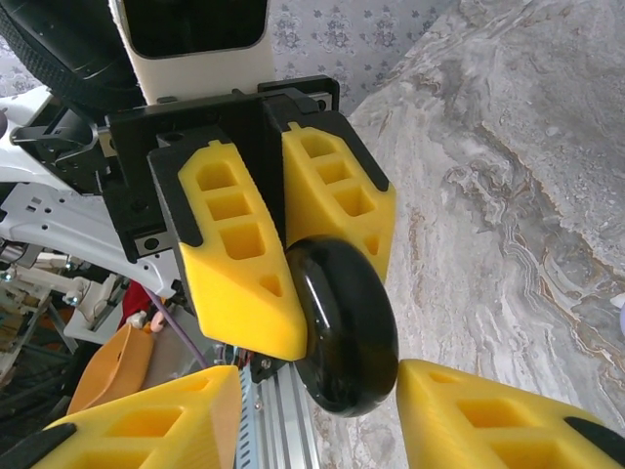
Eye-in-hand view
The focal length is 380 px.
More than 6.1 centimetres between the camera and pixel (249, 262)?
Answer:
Yes
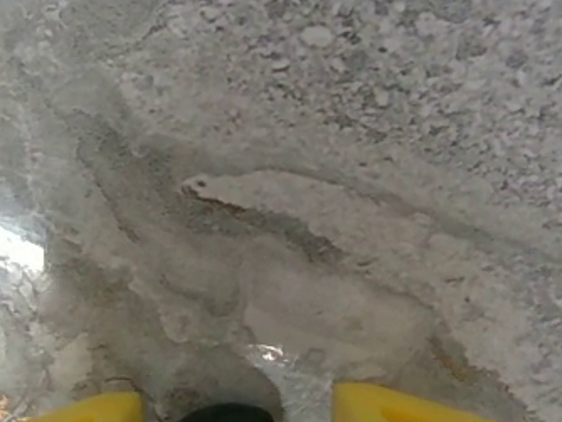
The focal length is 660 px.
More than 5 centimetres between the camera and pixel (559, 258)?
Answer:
Yes
